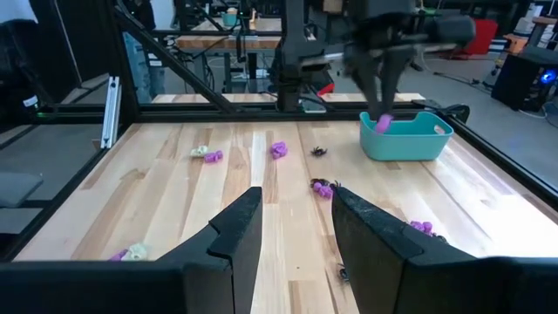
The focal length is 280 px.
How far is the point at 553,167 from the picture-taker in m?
2.041

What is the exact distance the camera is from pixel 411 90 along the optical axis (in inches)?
135.44

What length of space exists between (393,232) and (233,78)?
2.631 metres

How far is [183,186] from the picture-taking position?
448 mm

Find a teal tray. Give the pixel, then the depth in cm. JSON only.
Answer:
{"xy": [407, 136], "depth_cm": 48.4}

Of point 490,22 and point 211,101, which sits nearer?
point 211,101

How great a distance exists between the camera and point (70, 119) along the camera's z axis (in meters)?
0.634

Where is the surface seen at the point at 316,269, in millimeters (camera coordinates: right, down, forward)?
(44, 129, 323)

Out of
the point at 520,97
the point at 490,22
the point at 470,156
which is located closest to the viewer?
the point at 470,156

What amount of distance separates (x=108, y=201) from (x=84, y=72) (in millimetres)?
3381

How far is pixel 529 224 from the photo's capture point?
1.265ft

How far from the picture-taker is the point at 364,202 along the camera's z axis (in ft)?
0.300

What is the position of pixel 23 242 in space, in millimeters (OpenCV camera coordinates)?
(-312, 108, 347)

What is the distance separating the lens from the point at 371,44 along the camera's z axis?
0.311 m

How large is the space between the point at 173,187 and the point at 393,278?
426 millimetres

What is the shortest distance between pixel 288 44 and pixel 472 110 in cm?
309.8

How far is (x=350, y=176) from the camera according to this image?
478mm

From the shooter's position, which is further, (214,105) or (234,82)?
(234,82)
